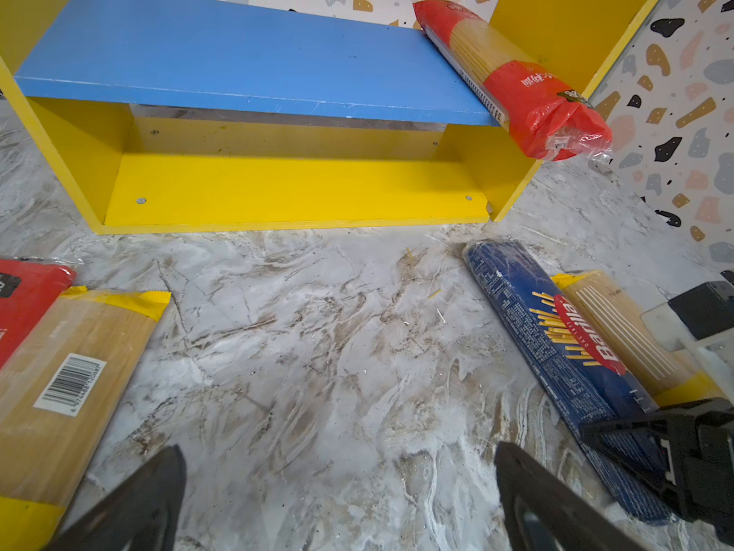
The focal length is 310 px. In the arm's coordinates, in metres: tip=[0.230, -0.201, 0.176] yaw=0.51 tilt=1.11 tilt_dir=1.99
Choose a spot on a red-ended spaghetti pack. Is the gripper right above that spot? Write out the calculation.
Red-ended spaghetti pack: at (554, 125)
Going straight down, the gripper lands at: (297, 509)
Offset right in the image ≈ 0.183 m
Offset up in the image ≈ 0.241 m
Image right, in the arm's axes = (cos(yaw), sin(yaw)) = (cos(0.51), sin(0.51)) = (0.873, 0.488)
Image up, in the arm's axes = (-sin(yaw), cos(yaw)) = (-0.488, 0.873)
Move = offset right * image right + offset up * image up = 0.183 * (0.873, 0.488) + 0.241 * (-0.488, 0.873) = (0.042, 0.300) m
New position = tip + move = (0.230, -0.201) + (0.042, 0.300) = (0.272, 0.099) m
Length of the move = sqrt(0.042^2 + 0.300^2) = 0.303 m
Lined up (within 0.02 m)? 0.303 >= 0.02, so no
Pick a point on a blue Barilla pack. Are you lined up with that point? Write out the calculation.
Blue Barilla pack: at (594, 391)
Going straight down, the gripper lands at: (297, 509)
Offset right in the image ≈ 0.254 m
Offset up in the image ≈ 0.080 m
Image right, in the arm's axes = (cos(yaw), sin(yaw)) = (cos(0.51), sin(0.51)) = (0.873, 0.488)
Image up, in the arm's axes = (-sin(yaw), cos(yaw)) = (-0.488, 0.873)
Move = offset right * image right + offset up * image up = 0.254 * (0.873, 0.488) + 0.080 * (-0.488, 0.873) = (0.183, 0.194) m
New position = tip + move = (0.230, -0.201) + (0.183, 0.194) = (0.413, -0.007) m
Length of the move = sqrt(0.183^2 + 0.194^2) = 0.267 m
Lined up (within 0.02 m)? 0.267 >= 0.02, so no
